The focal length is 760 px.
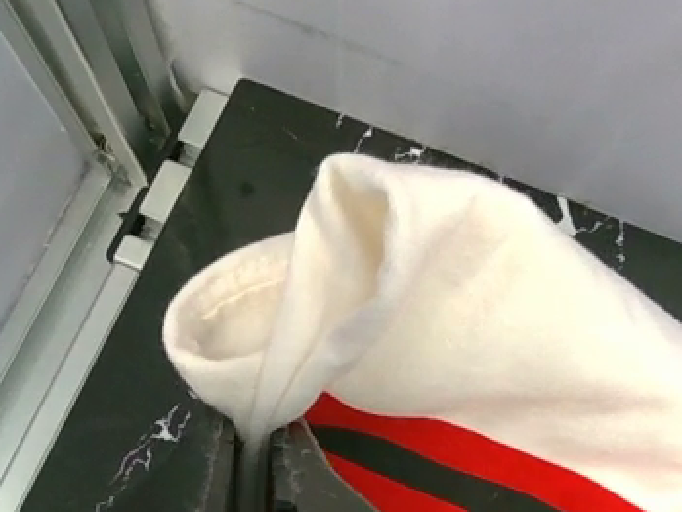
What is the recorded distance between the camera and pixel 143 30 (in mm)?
234

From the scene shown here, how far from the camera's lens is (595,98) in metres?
0.207

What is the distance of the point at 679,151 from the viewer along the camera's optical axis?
0.211 meters

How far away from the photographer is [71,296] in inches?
9.24

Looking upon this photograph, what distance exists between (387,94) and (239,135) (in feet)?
0.166

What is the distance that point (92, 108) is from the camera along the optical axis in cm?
23.0

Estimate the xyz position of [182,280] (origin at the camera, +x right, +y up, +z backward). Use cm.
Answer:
(-5.0, -0.8, -23.6)

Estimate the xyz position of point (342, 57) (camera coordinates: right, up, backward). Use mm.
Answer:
(0, 58, -233)

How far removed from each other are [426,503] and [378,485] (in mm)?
13

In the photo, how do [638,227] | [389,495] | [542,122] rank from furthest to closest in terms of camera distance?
[638,227] > [542,122] > [389,495]

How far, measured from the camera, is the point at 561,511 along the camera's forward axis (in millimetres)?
191

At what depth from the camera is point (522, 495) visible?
19.4 centimetres

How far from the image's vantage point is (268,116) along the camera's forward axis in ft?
0.847

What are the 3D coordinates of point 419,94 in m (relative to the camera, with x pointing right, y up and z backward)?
(0.023, 0.047, -0.235)

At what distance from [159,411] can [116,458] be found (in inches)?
0.74

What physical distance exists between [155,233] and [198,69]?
0.058m

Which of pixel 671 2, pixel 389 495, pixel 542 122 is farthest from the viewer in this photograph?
pixel 542 122

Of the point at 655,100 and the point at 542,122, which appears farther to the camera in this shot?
the point at 542,122

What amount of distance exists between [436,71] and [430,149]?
38 mm

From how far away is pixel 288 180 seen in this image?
0.249 m

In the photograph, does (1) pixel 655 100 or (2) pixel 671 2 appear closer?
(2) pixel 671 2

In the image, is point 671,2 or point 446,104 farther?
point 446,104

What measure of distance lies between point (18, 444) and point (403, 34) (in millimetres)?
162
